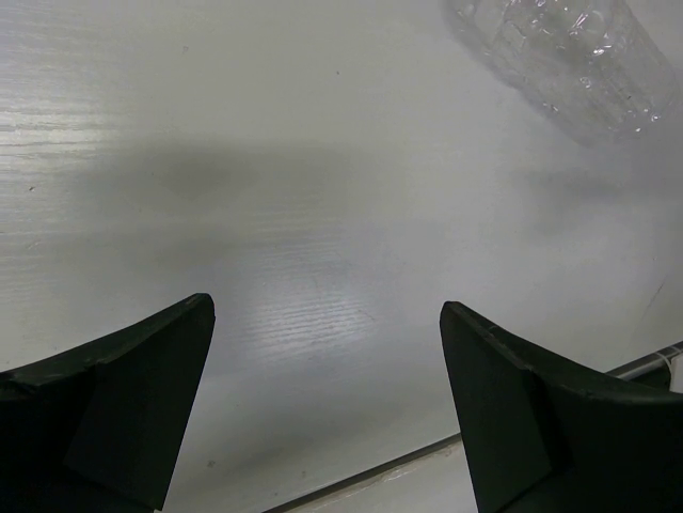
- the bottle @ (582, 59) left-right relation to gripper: Right.
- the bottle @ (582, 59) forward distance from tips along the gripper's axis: 24.2 cm.
